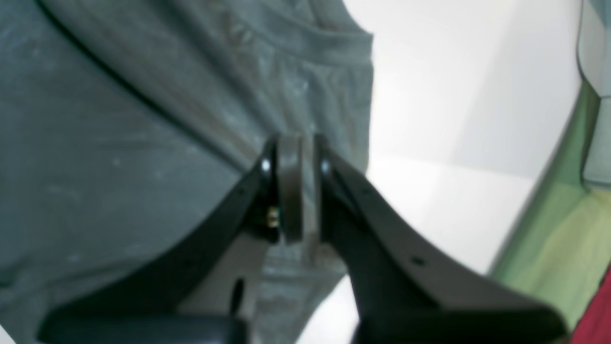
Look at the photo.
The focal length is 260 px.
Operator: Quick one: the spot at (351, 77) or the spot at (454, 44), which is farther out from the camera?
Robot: the spot at (454, 44)
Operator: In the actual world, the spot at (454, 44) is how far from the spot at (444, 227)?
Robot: 15.6 cm
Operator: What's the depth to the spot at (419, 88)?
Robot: 21.1 cm
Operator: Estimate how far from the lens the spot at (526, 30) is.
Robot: 24.7 cm
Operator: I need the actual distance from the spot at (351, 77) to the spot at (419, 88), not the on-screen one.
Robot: 6.9 cm
